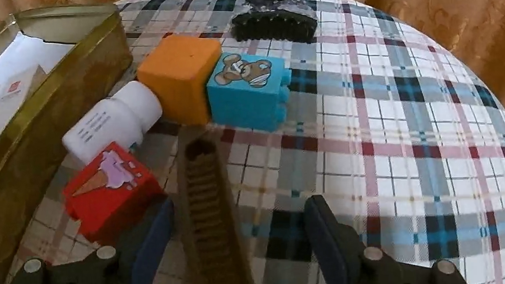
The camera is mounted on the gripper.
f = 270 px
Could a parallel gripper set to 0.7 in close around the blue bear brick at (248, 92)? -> No.
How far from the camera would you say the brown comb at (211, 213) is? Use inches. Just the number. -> 4.5
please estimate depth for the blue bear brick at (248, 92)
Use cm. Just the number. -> 13.5
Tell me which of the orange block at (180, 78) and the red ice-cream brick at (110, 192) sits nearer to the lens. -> red ice-cream brick
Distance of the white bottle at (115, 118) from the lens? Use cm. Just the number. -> 12.7
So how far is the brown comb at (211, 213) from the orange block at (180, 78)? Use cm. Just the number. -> 7.0
